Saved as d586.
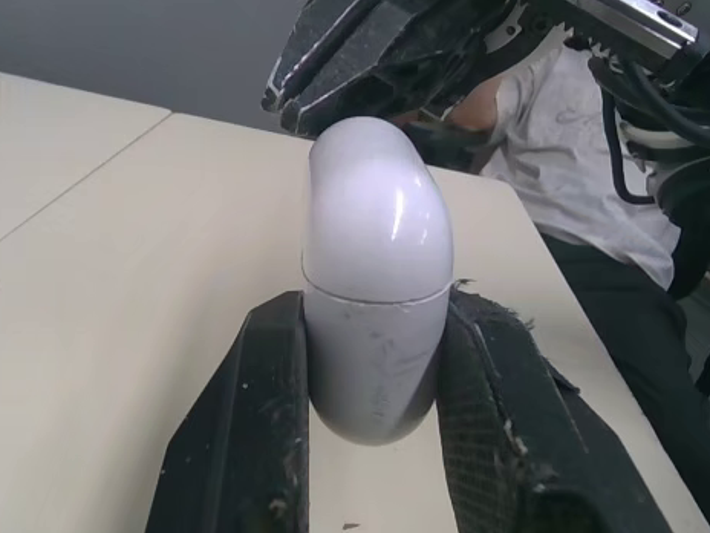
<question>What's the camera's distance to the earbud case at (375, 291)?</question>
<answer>0.076 m</answer>
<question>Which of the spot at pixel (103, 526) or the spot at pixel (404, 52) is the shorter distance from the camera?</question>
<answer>the spot at pixel (404, 52)</answer>
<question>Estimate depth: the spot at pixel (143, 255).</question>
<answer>0.358 m</answer>
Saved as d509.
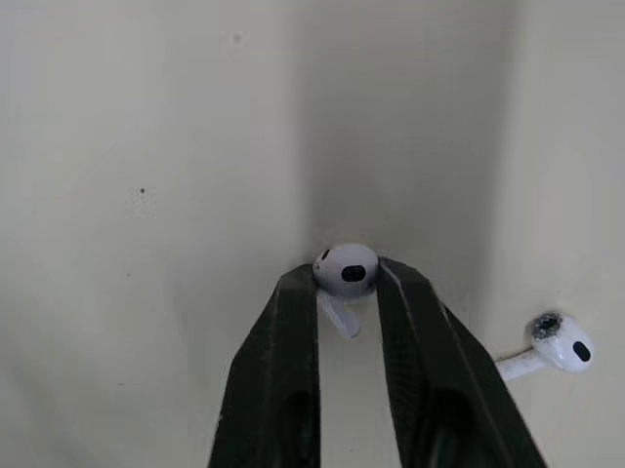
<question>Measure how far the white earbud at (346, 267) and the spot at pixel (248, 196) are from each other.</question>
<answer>0.029 m</answer>
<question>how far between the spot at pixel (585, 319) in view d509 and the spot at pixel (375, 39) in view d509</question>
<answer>0.106 m</answer>
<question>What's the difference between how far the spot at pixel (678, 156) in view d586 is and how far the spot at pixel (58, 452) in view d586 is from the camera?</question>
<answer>0.078 m</answer>
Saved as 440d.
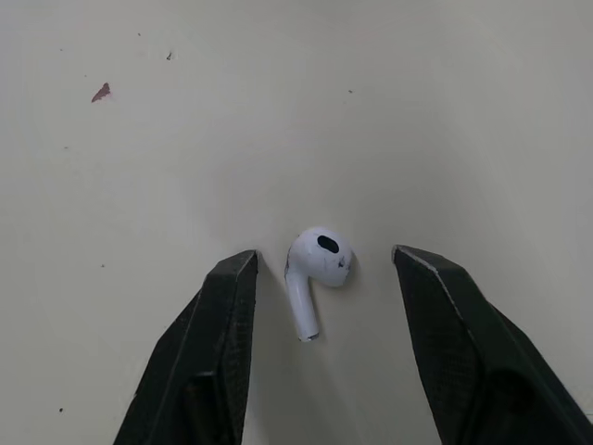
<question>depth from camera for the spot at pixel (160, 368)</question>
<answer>0.062 m</answer>
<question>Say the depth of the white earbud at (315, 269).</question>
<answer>0.097 m</answer>
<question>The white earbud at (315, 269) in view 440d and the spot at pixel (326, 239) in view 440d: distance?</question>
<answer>0.009 m</answer>
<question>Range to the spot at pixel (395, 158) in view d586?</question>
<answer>0.085 m</answer>
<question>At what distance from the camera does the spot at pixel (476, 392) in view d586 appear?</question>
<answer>0.070 m</answer>
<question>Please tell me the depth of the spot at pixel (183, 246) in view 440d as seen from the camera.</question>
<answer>0.104 m</answer>
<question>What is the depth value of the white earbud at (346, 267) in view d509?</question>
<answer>0.093 m</answer>
